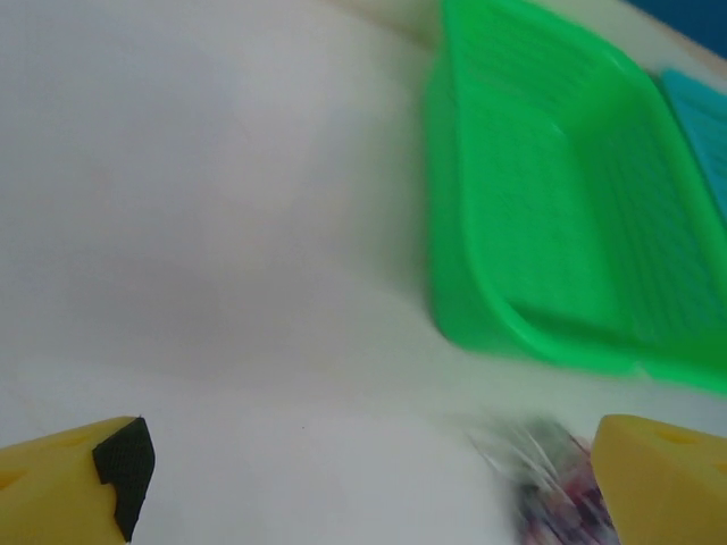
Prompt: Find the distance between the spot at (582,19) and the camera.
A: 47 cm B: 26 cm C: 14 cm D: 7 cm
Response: A

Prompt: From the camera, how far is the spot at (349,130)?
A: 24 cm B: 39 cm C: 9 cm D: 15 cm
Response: B

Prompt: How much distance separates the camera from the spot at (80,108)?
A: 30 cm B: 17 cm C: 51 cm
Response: A

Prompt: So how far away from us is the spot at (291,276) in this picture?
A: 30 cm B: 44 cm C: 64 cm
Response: A

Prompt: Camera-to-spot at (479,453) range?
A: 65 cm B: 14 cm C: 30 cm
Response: C

